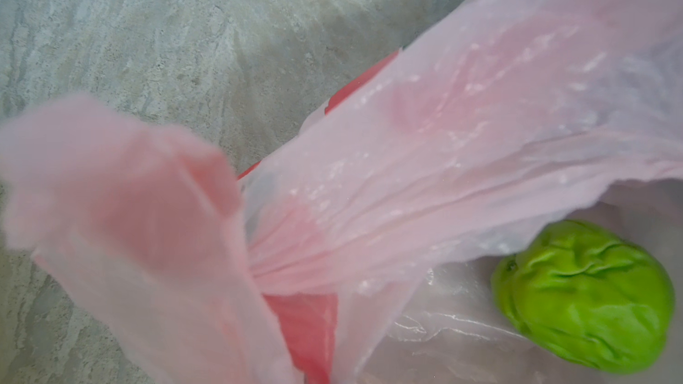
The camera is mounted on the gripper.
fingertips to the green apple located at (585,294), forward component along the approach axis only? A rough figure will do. 0.05 m
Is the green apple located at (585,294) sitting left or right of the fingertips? right
